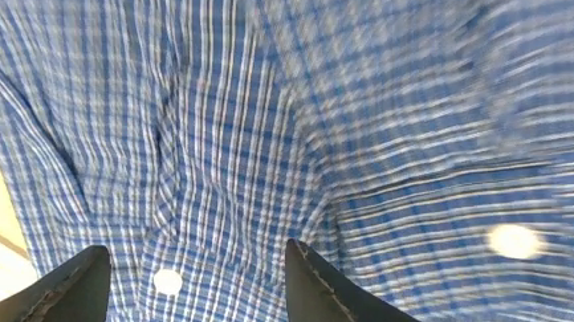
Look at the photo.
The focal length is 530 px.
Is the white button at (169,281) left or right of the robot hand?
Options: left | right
left
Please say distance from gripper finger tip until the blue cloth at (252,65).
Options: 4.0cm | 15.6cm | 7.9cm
7.9cm
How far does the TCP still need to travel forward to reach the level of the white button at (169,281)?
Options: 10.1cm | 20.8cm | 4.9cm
4.9cm
